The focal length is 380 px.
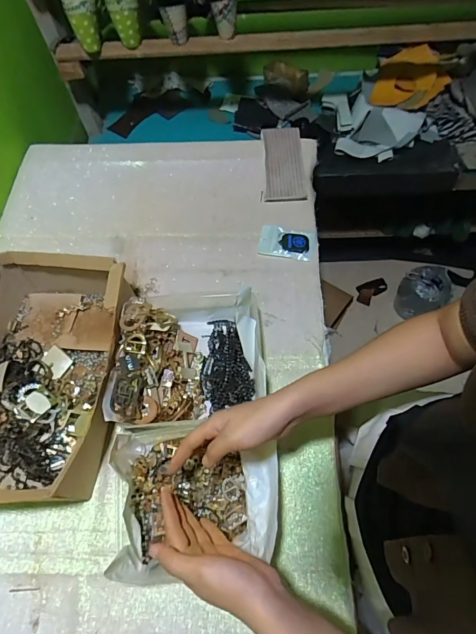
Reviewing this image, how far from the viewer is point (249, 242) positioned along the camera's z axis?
2.277ft

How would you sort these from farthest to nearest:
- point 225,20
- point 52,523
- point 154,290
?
1. point 225,20
2. point 154,290
3. point 52,523

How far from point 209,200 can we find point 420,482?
23.61 inches

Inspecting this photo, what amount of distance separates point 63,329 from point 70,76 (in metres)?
0.592

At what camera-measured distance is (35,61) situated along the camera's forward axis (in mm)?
809

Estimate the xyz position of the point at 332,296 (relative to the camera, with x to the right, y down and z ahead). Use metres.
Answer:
(0.337, -0.073, 1.342)

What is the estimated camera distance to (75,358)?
1.937 feet

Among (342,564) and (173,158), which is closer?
(342,564)

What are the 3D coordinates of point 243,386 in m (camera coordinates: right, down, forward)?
(0.008, 0.098, 0.537)

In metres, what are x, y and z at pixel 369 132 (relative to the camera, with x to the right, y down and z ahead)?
(0.312, -0.440, 0.900)

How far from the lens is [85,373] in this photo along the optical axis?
584 mm

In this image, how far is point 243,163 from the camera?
0.755 meters

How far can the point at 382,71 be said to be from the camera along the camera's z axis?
35.59 inches

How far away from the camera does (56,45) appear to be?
79.3 cm

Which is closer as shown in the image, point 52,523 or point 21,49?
point 52,523

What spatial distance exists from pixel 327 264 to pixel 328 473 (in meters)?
1.062

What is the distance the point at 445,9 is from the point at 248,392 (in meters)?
1.006

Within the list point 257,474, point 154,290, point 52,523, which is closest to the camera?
point 257,474

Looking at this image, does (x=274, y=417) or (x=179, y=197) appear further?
(x=179, y=197)

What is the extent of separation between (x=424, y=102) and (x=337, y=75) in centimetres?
31.1

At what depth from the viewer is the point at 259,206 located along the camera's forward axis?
72.6 cm

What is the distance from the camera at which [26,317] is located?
2.064 feet

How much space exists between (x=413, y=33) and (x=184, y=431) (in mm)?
863
